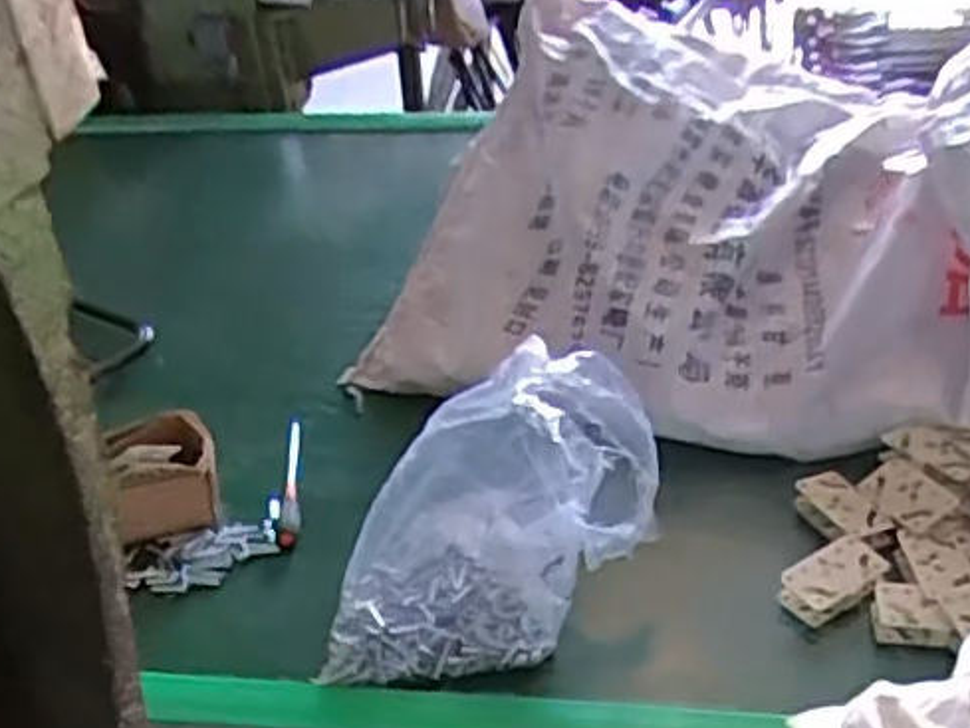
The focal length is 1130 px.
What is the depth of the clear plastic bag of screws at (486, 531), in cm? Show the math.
Edge pixels: (601, 355), (320, 684)
Actual size ≈ 29.8 cm
Apparent size = sqrt((601 - 320)^2 + (684 - 355)^2) = 433 px
Depth = focal length * actual size / apparent size = 1130 * 29.8 / 433 = 77.8 cm
